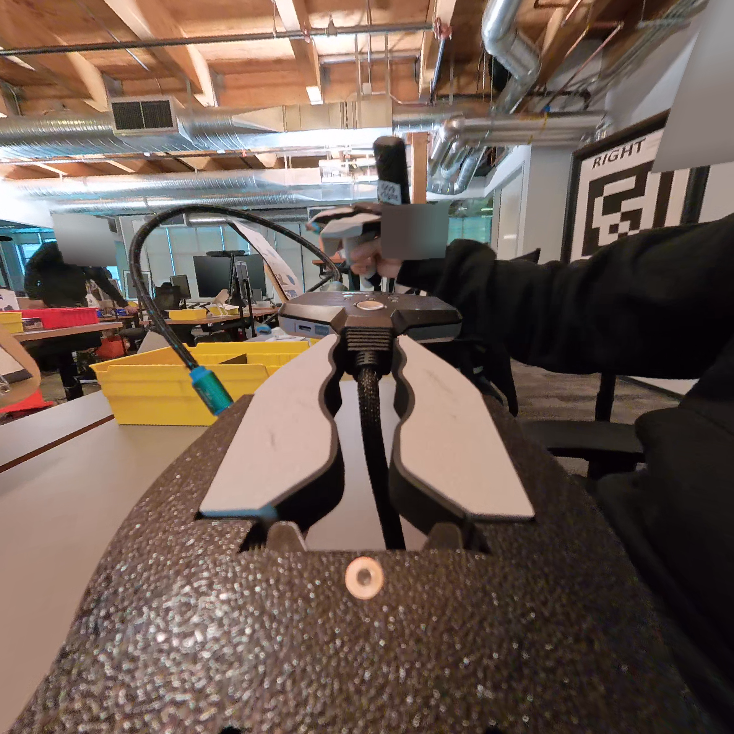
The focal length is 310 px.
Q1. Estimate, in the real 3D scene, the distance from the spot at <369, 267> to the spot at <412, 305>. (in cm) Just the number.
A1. 31.1

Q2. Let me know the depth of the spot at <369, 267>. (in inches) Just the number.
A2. 18.1

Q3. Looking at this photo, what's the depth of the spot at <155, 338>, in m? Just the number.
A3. 3.183

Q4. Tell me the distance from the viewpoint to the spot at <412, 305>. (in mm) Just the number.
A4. 172

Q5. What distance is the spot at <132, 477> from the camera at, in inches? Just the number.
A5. 13.9

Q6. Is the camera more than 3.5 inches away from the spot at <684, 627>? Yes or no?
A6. yes

